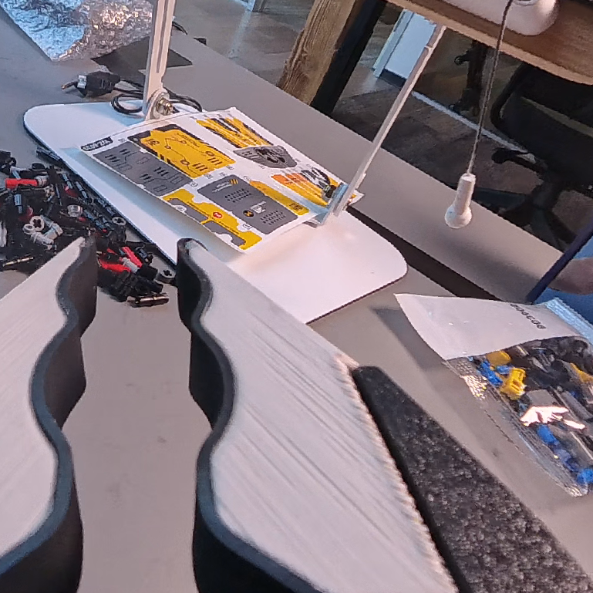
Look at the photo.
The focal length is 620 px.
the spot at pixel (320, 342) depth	0.105 m
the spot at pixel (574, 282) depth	0.436 m
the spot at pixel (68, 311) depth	0.103 m
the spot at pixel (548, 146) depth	2.223 m
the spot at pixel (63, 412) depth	0.099 m
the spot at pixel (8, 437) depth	0.075 m
